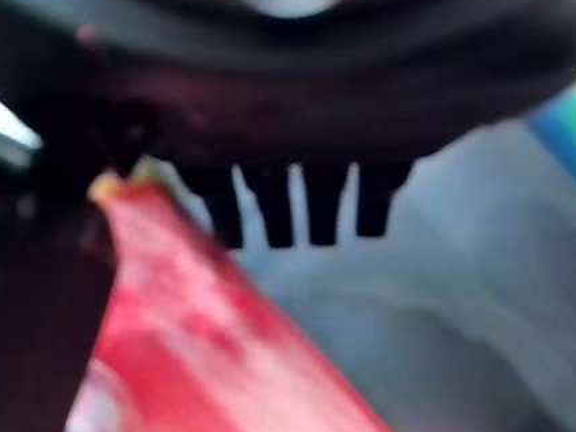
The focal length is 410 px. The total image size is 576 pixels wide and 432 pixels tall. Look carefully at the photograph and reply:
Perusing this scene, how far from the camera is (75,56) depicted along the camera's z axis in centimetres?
4.9

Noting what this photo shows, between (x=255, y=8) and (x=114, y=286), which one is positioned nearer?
(x=255, y=8)

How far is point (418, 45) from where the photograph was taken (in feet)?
0.150

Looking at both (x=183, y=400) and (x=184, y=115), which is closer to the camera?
(x=184, y=115)

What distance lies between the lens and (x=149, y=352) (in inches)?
3.86

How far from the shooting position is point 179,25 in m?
0.046

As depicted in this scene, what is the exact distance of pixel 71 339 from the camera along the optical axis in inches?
2.87

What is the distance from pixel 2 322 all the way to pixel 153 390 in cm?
4.3

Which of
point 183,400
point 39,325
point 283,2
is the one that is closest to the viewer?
point 283,2

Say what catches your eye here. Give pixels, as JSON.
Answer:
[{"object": "red can", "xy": [244, 390]}]

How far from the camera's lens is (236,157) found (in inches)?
2.91

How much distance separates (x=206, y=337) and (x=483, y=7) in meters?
0.085

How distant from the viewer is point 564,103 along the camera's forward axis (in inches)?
5.62

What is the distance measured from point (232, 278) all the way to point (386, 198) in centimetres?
4.7

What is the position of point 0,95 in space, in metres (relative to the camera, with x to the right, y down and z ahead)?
(-0.038, -0.016, 0.059)

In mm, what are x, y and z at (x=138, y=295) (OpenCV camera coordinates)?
(-38, 21, 104)

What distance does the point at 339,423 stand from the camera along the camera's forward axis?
0.316ft

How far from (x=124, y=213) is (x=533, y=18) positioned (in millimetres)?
98
